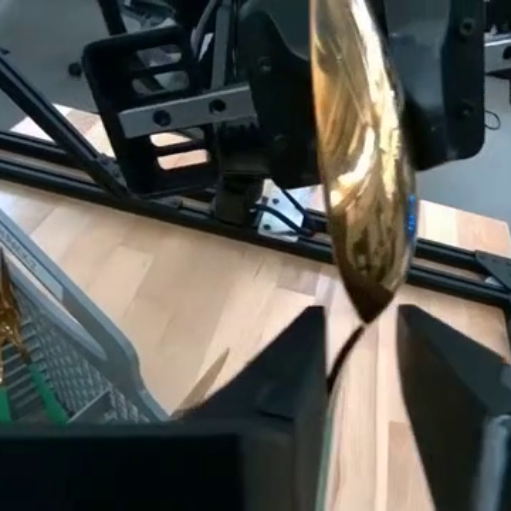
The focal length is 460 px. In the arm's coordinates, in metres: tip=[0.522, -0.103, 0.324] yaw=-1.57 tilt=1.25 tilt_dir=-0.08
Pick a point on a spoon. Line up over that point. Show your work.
Spoon: at (361, 185)
Going straight down, the gripper lands at: (362, 331)
Gap right in the picture ≈ -0.010 m
Gap up in the picture ≈ 0.005 m
Picture right, in the arm's axes = (cos(yaw), sin(yaw)) = (cos(-1.57), sin(-1.57)) = (0.001, -1.000)
Picture up, in the arm's axes = (-sin(yaw), cos(yaw)) = (1.000, 0.001)
Move = gap right × picture right + gap up × picture up = -0.010 × (0.001, -1.000) + 0.005 × (1.000, 0.001) = (0.005, 0.010) m
New position = tip + move = (0.522, -0.103) + (0.005, 0.010) = (0.527, -0.093) m
Length of the move = √(0.005² + 0.010²) = 0.011 m
Lined up before the move (within 0.02 m)? 0.011 < 0.02, so yes
